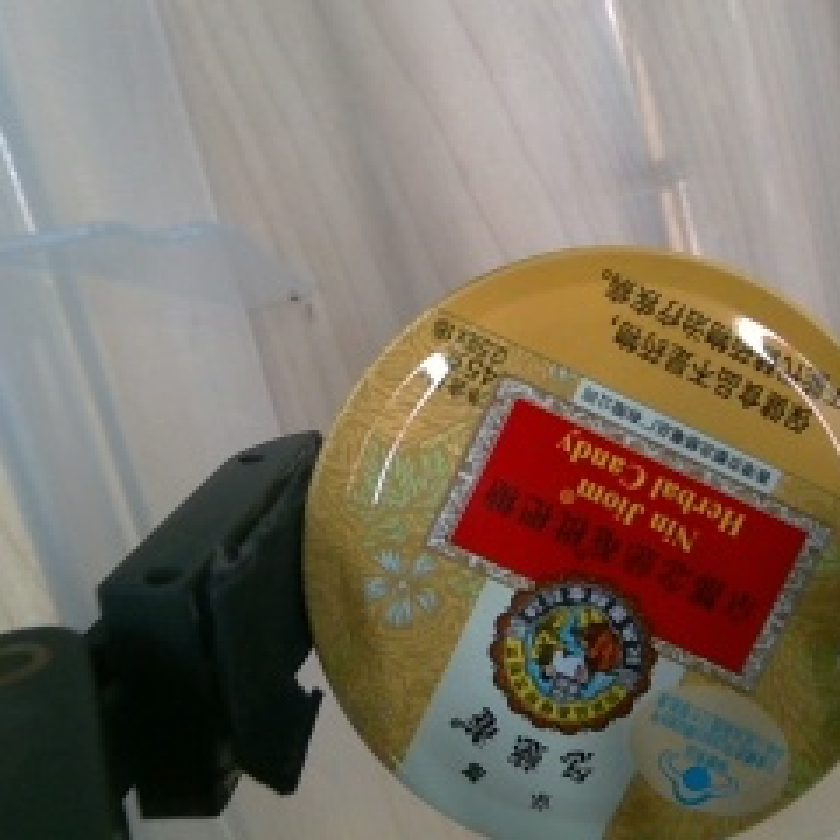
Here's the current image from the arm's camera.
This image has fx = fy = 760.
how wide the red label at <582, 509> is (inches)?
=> 0.5
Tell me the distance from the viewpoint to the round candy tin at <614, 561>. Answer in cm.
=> 8.1
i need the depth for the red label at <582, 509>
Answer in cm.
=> 8.0
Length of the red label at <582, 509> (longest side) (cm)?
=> 3.4
